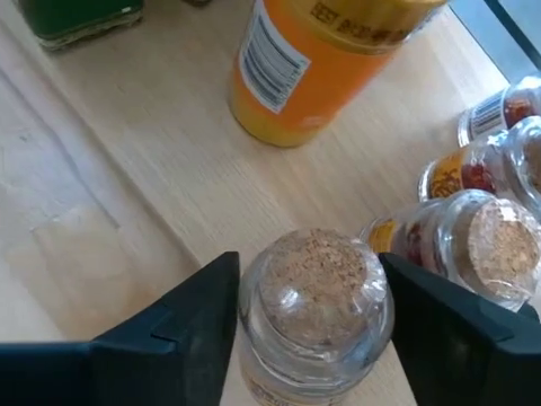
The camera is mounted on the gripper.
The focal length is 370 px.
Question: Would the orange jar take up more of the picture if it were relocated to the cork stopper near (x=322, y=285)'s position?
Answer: yes

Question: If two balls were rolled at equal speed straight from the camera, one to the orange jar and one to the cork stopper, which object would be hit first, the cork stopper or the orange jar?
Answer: the cork stopper

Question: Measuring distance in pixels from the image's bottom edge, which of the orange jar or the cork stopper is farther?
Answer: the orange jar

